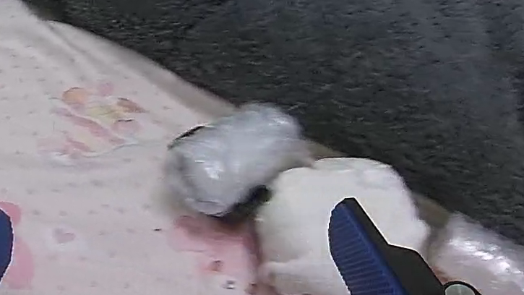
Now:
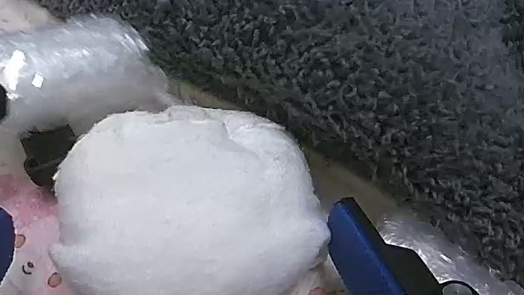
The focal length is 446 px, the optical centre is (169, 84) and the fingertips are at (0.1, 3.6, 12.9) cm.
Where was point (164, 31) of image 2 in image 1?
[314, 107]
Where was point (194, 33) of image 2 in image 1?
[341, 110]
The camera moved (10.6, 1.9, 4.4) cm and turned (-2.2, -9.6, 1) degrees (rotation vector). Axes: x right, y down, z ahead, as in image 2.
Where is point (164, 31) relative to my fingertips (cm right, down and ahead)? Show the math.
In image 1: (314, 107)
Lens distortion: small
Without the rotation = (314, 107) rotated by (2.2, 9.6, -1) degrees = (402, 87)
Disparity in x = 402 − 164 = 238 px
Pixels from centre = 402 − 169 = 233 px
Depth = (focal length × move right − pixels from centre × move ahead) / disparity = (446 × 10.6 − 233 × 4.4) / 238 = (4727.6 − 1025.2) / 238 = 3702.4 / 238 = 15.6 cm
Right of the camera = (x − centre x) × depth / focal length = (164 − 169) × 15.6 / 446 = -0.2 cm
Down from the camera = (y − centre y) × depth / focal length = (31 − 84) × 15.6 / 446 = -1.9 cm
Offset = (right, down, depth) − fingertips = (-0.2, -1.9, 15.6) − (0.1, 3.6, 12.9) = (-0.3, -5.5, 2.7) cm
Between the fingers? no
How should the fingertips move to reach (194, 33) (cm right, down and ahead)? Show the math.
In image 1: (341, 110)
Lens distortion: small
Without the rotation = (341, 110) rotated by (2.2, 9.6, -1) degrees = (434, 90)
Disparity in x = 434 − 194 = 240 px
Pixels from centre = 434 − 169 = 265 px
Depth = (focal length × move right − pixels from centre × move ahead) / disparity = (446 × 10.6 − 265 × 4.4) / 240 = (4727.6 − 1166) / 240 = 3561.6 / 240 = 14.8 cm
Right of the camera = (x − centre x) × depth / focal length = (194 − 169) × 14.8 / 446 = 0.8 cm
Down from the camera = (y − centre y) × depth / focal length = (33 − 84) × 14.8 / 446 = -1.7 cm
Offset = (right, down, depth) − fingertips = (0.8, -1.7, 14.8) − (0.1, 3.6, 12.9) = (0.7, -5.3, 1.9) cm
Between the fingers? no
